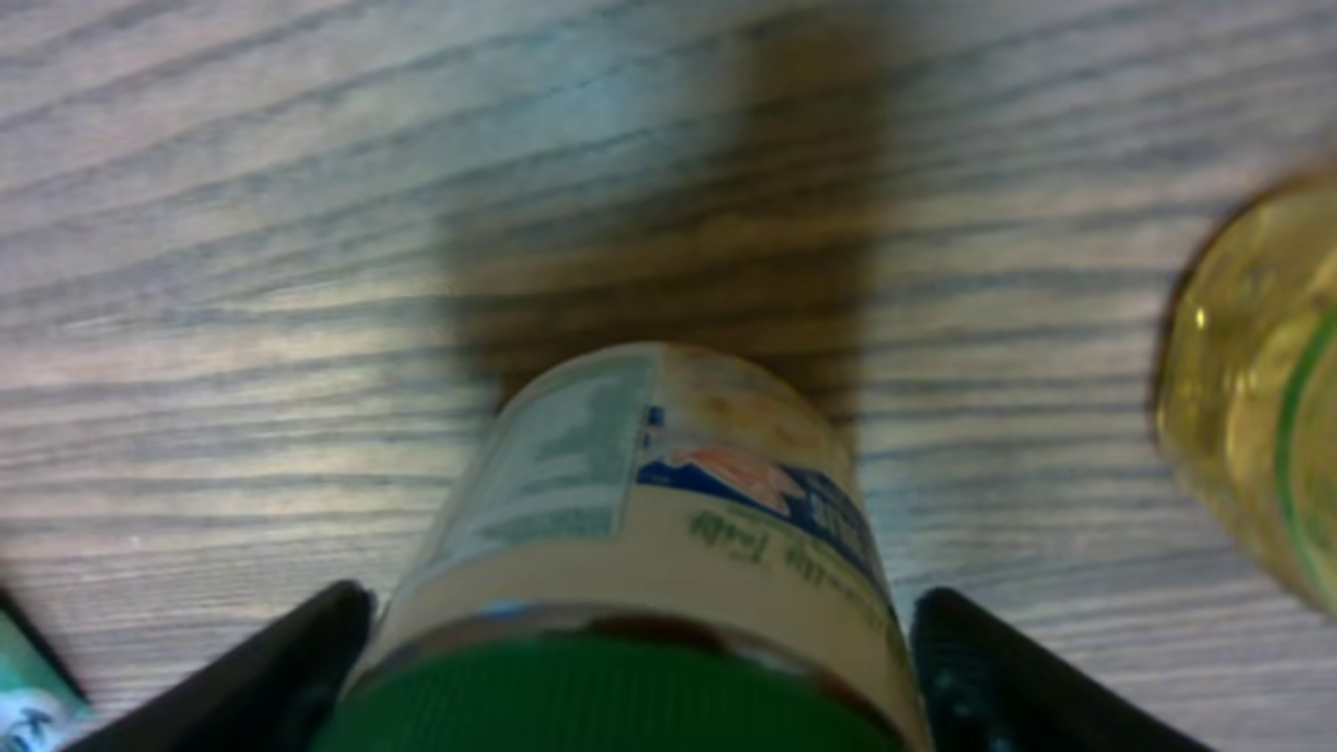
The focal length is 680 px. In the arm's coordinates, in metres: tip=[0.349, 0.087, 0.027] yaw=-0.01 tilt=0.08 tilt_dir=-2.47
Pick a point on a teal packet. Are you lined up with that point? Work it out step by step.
Teal packet: at (44, 707)
Spot straight below the gripper: (673, 479)
Error right in the picture: about -0.158 m
Error up in the picture: about -0.081 m
Picture right, in the arm's axes = (cos(yaw), sin(yaw)) = (cos(-0.01), sin(-0.01)) = (1.000, -0.010)
Picture up, in the arm's axes = (-sin(yaw), cos(yaw)) = (0.010, 1.000)
Move = error right * picture right + error up * picture up = -0.158 * (1.000, -0.010) + (-0.081) * (0.010, 1.000) = (-0.159, -0.079) m
New position = tip + move = (0.349, 0.087) + (-0.159, -0.079) = (0.190, 0.008) m
Distance to move = sqrt((-0.159)^2 + (-0.079)^2) = 0.178 m
Lined up (within 0.02 m)? 0.178 >= 0.02, so no
